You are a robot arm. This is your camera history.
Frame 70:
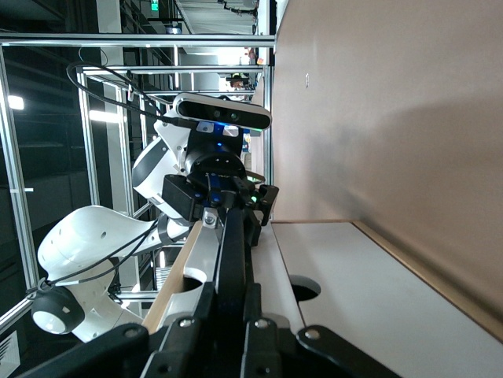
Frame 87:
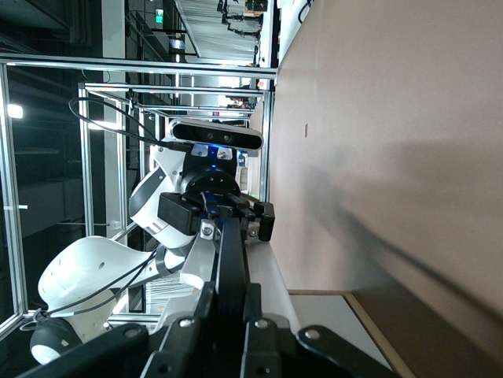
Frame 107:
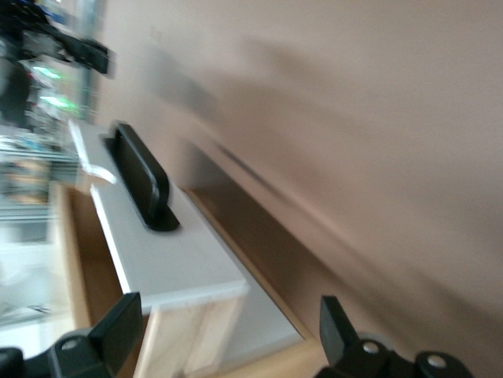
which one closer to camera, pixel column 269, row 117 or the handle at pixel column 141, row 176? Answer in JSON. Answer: {"value": "handle at pixel column 141, row 176"}
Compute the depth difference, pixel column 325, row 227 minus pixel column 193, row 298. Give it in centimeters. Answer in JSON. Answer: {"value_cm": 9.8}
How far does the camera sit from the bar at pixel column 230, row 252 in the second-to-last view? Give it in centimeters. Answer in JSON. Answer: {"value_cm": 17.7}
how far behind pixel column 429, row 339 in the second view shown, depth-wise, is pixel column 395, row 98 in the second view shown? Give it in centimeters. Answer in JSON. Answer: {"value_cm": 7.0}
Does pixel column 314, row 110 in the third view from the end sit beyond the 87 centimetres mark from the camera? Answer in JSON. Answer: {"value": false}
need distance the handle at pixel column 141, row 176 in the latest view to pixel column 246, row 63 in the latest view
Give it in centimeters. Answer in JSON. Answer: {"value_cm": 22.7}
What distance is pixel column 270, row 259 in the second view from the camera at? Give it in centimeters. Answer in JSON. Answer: {"value_cm": 24.7}
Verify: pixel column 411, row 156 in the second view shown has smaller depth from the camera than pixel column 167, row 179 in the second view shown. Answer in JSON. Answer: {"value": true}
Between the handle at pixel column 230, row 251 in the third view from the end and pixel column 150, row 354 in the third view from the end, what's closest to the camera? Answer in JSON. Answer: {"value": "pixel column 150, row 354 in the third view from the end"}
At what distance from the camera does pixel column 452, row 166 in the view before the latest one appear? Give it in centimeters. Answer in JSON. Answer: {"value_cm": 21.5}
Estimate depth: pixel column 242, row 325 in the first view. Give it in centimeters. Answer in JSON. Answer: {"value_cm": 12.9}
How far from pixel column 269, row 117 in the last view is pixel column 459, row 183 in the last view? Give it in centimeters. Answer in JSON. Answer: {"value_cm": 21.8}
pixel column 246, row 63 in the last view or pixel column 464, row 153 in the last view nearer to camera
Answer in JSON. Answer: {"value": "pixel column 464, row 153 in the last view"}
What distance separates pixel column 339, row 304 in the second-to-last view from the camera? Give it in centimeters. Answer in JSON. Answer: {"value_cm": 35.8}
